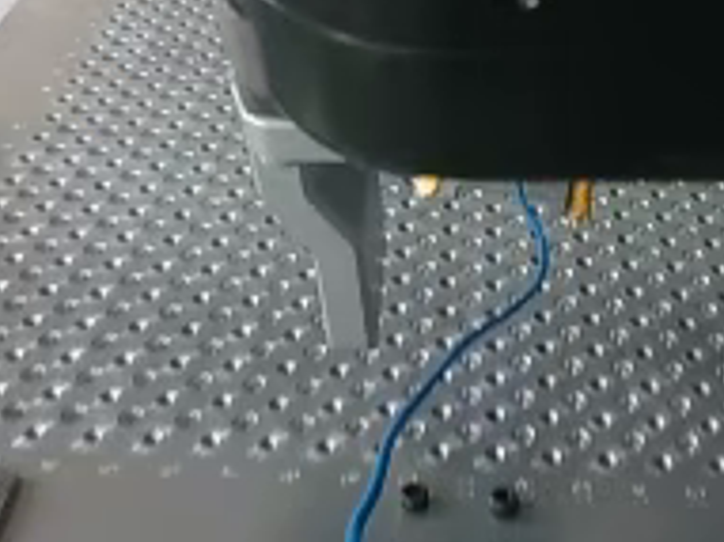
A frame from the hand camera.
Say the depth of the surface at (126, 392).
~43.2 centimetres
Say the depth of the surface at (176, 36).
~67.8 centimetres
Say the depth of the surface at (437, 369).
~44.2 centimetres
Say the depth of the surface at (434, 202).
~53.7 centimetres
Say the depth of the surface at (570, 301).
~47.7 centimetres
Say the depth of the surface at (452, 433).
~41.2 centimetres
